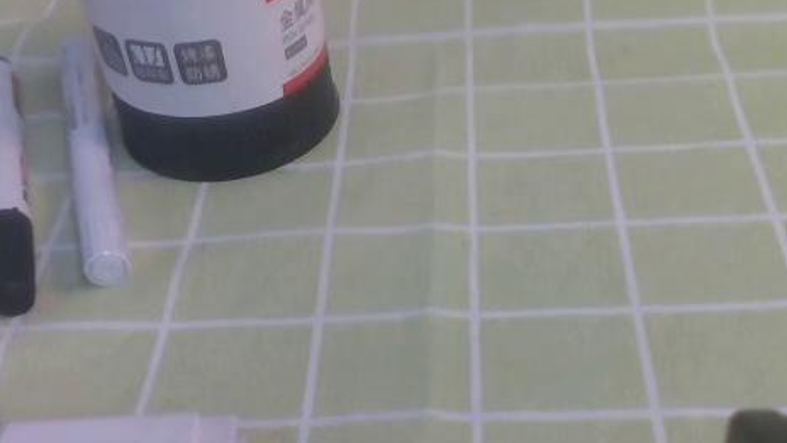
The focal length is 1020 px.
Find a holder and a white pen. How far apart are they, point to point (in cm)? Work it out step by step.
Holder: pixel (200, 29), depth ≈ 32.6 cm
White pen: pixel (94, 173), depth ≈ 35.4 cm
Difference in the image plane ≈ 6.0 cm
Depth difference = 35.4 - 32.6 = 2.8 cm
Total distance = √(difference in the image plane² + depth difference²) = √(6.0² + 2.8²) = 6.6 cm
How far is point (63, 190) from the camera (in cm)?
36.7
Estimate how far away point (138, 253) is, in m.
0.338
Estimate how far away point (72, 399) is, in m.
0.294
